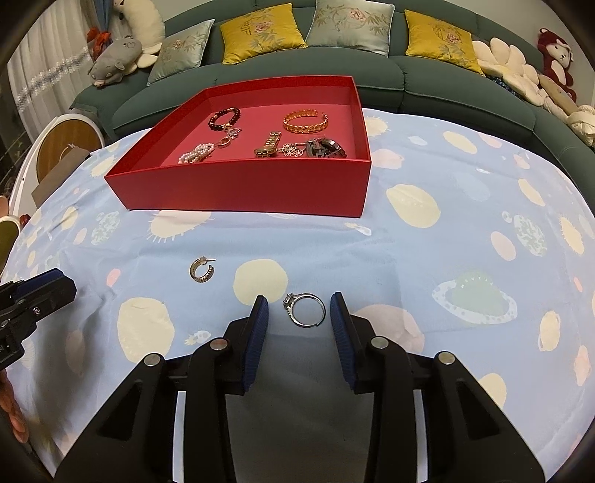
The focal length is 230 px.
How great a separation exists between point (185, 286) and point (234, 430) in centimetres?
9.7

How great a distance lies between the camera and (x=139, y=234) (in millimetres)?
174

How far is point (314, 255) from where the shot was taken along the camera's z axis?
14.6 centimetres

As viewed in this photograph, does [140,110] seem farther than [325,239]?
Yes

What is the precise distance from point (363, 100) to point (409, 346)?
0.814 m

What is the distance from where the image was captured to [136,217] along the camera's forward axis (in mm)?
189

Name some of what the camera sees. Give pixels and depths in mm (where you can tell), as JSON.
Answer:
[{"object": "silver ring", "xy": [306, 309]}, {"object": "red tray", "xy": [238, 186], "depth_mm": 152}, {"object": "gold hoop earring", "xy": [202, 270]}, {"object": "round wooden disc", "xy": [67, 149]}]

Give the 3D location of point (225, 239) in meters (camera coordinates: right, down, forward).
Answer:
(-0.052, -0.001, 0.159)

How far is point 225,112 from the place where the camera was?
0.315 m

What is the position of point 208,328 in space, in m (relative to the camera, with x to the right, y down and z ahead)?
(-0.053, 0.052, 0.121)

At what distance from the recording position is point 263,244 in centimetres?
15.4

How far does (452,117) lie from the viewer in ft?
2.033

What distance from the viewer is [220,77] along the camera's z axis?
704 mm

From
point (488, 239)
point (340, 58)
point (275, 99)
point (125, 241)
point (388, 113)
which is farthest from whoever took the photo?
point (340, 58)

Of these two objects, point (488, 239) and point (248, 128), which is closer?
point (488, 239)

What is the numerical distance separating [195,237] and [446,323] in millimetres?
182

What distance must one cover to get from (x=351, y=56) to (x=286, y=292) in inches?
36.99

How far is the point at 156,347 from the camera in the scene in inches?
4.47
